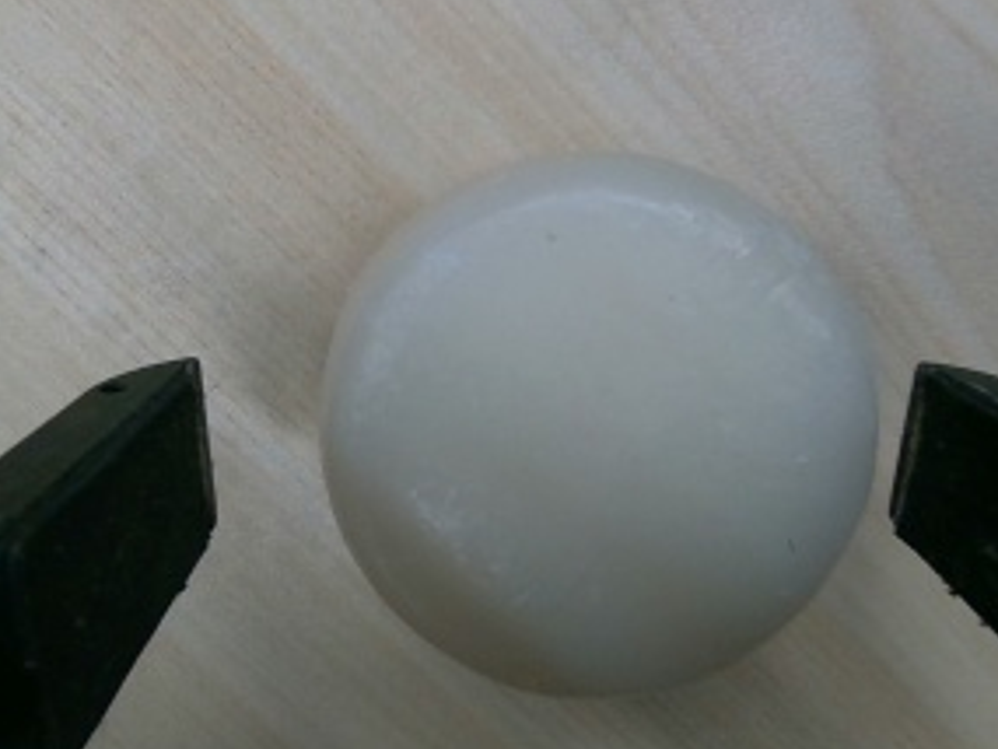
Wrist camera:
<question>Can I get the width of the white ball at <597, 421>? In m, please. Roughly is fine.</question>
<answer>That'd be about 0.06m.</answer>
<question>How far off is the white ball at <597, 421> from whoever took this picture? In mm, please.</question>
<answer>Roughly 81mm from the viewpoint.</answer>
